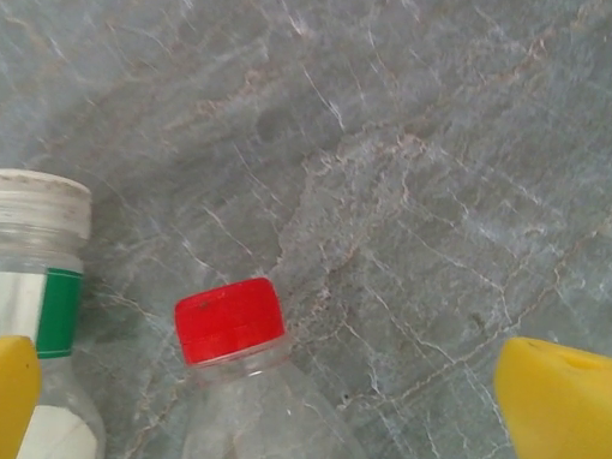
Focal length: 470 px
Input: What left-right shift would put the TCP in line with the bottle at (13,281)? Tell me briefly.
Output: Looks like 0.076 meters left.
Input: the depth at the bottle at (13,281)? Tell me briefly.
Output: Maybe 0.140 meters.
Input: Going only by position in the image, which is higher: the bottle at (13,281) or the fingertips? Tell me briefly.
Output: In the image, the bottle at (13,281) appears higher than the fingertips.
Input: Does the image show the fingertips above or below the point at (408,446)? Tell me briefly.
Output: The fingertips appear above the point at (408,446) in the image.
